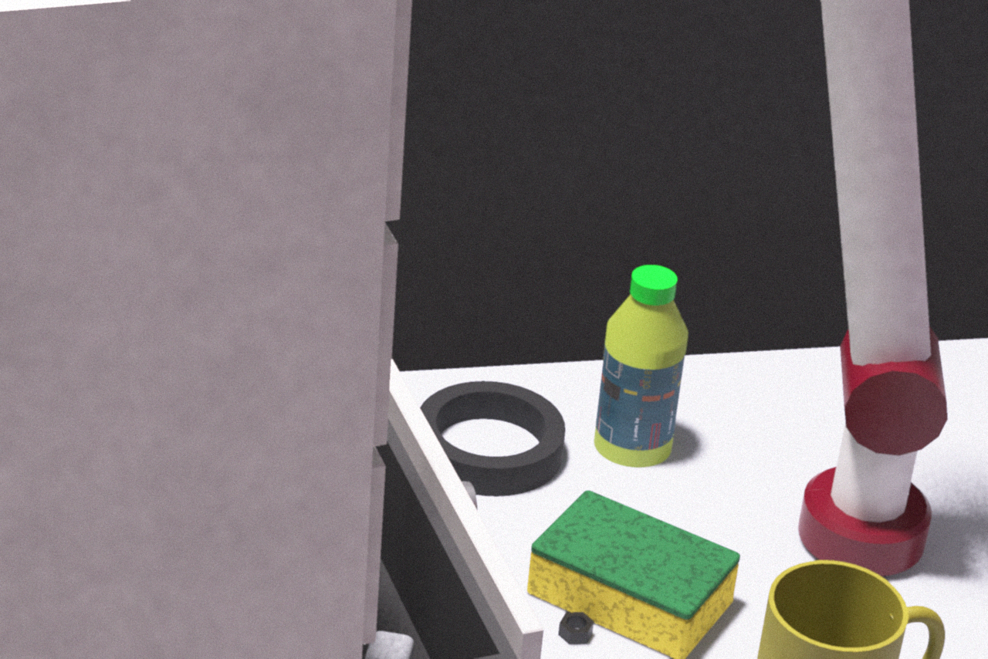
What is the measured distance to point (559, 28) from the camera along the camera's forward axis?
5.533 ft

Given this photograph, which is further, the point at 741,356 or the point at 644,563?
the point at 741,356

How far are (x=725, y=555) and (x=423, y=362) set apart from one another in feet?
1.61

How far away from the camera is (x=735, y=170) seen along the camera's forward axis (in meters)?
1.79

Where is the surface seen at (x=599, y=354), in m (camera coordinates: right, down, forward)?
(0.088, 0.021, 1.864)

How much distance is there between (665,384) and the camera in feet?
4.94

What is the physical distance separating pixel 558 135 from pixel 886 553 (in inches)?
18.36

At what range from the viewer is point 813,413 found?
1.61m

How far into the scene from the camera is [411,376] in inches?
63.51

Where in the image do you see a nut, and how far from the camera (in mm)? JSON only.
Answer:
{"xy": [573, 623], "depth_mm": 1391}

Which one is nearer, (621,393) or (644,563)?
(644,563)

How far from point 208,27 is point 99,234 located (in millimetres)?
105

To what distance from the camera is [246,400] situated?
1.03 meters

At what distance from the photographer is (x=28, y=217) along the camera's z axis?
0.94 metres

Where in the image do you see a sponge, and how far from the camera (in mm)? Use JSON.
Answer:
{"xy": [633, 573], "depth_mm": 1379}

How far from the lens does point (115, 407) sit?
3.304 ft

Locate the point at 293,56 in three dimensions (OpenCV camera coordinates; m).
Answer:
(-0.085, -0.116, 0.941)

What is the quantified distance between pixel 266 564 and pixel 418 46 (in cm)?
67.0

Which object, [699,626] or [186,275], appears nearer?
[186,275]
